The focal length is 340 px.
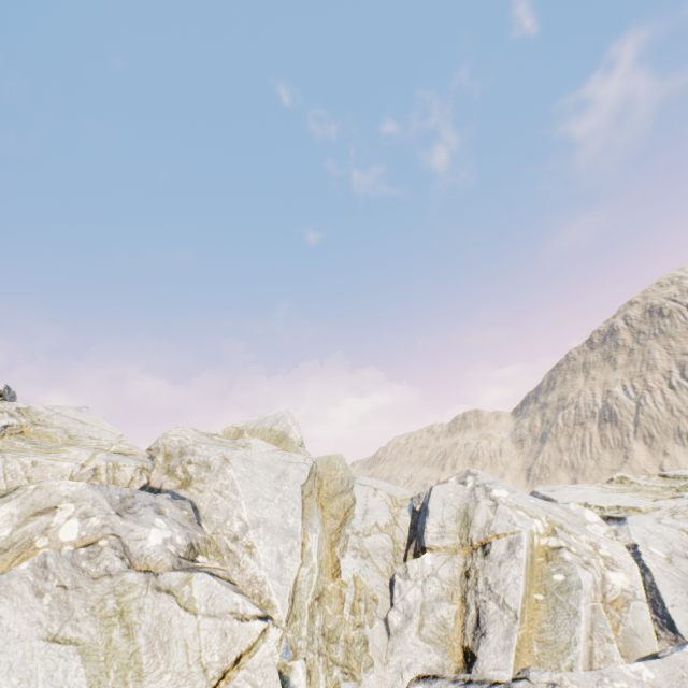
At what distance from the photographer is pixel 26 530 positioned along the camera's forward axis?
9.42m

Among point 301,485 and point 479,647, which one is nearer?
point 479,647

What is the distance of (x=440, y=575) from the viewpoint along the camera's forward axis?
38.3ft

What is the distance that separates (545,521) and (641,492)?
48.1 feet

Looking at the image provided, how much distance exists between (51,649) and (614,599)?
49.3ft

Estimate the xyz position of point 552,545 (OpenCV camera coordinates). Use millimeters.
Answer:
(7148, 6926, 11820)

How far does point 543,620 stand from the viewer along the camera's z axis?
9.54 metres

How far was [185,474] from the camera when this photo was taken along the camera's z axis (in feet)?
45.4

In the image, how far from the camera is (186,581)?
9.46 meters

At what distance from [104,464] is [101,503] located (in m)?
3.12

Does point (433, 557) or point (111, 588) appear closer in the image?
point (111, 588)

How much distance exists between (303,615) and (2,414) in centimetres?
1368

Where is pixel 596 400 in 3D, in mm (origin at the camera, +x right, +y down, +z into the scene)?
(52304, 11710, 71375)

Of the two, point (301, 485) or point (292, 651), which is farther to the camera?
point (301, 485)

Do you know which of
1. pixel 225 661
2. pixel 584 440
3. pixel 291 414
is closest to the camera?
pixel 225 661

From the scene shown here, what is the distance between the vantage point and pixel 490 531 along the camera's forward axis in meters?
12.2

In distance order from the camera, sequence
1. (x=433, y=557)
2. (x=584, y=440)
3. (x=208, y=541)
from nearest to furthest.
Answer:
(x=208, y=541), (x=433, y=557), (x=584, y=440)

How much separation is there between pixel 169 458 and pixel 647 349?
91.0m

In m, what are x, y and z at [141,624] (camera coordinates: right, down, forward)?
(-4.99, 6.90, 8.48)

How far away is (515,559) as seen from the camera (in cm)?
1078

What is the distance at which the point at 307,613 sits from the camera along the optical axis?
10297 mm

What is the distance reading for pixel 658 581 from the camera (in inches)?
430

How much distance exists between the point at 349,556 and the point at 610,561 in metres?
8.66
